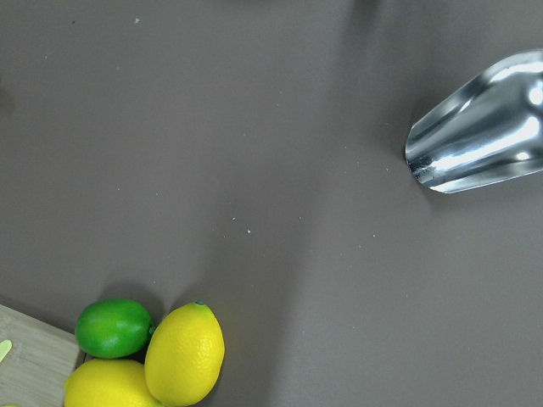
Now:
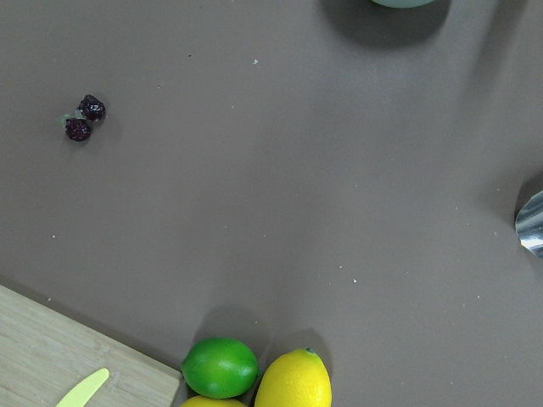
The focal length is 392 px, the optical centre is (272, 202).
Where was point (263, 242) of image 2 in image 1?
[157, 200]
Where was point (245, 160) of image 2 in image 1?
[134, 120]
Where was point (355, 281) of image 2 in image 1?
[249, 231]
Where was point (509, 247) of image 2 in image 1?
[402, 181]
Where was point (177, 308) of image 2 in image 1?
[78, 275]
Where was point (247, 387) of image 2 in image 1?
[140, 344]
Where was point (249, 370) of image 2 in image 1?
[140, 327]
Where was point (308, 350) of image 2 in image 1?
[197, 303]
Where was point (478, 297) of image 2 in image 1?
[374, 236]
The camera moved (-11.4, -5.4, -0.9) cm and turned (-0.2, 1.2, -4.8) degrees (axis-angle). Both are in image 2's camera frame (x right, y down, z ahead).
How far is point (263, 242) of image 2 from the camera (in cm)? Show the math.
In image 1: (157, 200)
Lens distortion: small
With the camera's turn undone = (157, 200) rotated by (0.2, -1.2, 4.8) degrees = (149, 189)
Parallax in x = 149 - 263 = -114 px
Pixels from centre = 149 - 272 = -123 px
Depth = (focal length × move right - pixels from centre × move ahead) / parallax = (392 × (-11.4) - (-123) × (-0.9)) / (-114) = (-4468.8 - 110.7) / (-114) = -4579.5 / (-114) = 40.2 cm
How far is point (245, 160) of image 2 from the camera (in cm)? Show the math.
In image 1: (134, 120)
Lens distortion: small
With the camera's turn undone = (134, 120) rotated by (0.2, -1.2, 4.8) degrees = (132, 106)
Parallax in x = 132 - 245 = -113 px
Pixels from centre = 132 - 272 = -140 px
Depth = (focal length × move right - pixels from centre × move ahead) / parallax = (392 × (-11.4) - (-140) × (-0.9)) / (-113) = (-4468.8 - 126) / (-113) = -4594.8 / (-113) = 40.7 cm
